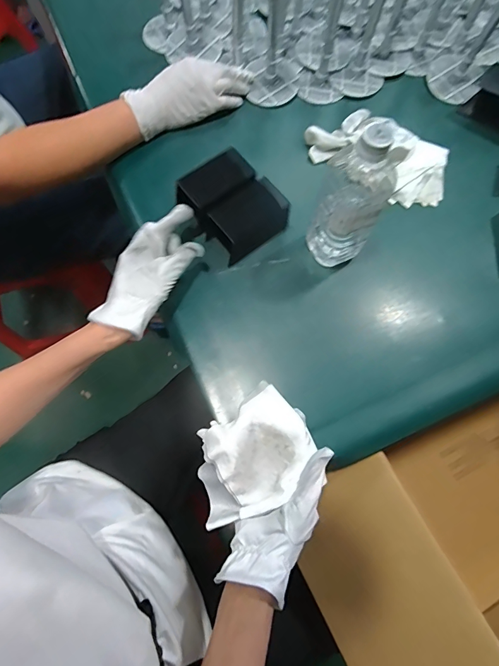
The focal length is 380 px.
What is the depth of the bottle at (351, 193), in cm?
43.8
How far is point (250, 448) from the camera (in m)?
0.40
